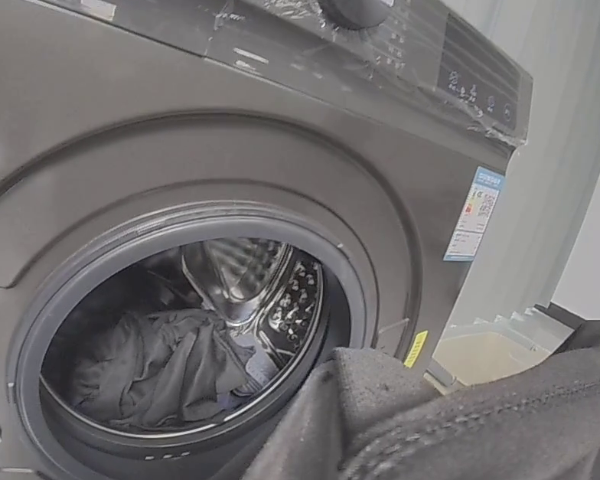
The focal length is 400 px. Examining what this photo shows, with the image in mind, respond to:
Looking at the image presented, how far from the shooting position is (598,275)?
204.9 centimetres

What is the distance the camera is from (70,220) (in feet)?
0.758

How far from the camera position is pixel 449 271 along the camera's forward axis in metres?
0.439

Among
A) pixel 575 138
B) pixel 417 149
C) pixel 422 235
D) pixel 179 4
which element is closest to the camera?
pixel 179 4

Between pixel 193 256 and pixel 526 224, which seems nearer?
pixel 193 256

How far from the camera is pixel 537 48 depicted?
1.213m

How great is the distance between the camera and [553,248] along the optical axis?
1985 millimetres

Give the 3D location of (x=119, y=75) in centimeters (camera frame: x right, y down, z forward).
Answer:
(-10.3, -8.7, 20.0)

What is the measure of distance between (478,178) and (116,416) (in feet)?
1.579

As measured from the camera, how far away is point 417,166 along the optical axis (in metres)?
0.340

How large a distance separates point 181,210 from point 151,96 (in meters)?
0.078

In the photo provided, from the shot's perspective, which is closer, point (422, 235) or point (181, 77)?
point (181, 77)

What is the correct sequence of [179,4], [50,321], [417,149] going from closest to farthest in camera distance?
[179,4]
[50,321]
[417,149]

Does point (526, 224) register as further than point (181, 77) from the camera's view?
Yes

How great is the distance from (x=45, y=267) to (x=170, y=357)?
0.279m

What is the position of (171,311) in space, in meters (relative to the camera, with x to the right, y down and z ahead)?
(-0.188, 0.107, 0.580)

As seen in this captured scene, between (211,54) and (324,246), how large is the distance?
0.176m

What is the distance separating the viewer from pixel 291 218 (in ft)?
0.993

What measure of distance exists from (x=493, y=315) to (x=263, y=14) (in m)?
1.976

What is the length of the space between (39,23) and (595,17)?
2.175 m

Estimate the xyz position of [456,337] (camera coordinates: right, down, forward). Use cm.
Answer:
(36.6, 24.5, 91.2)

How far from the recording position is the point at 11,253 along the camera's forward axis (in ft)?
0.725

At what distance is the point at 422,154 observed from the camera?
0.335 meters
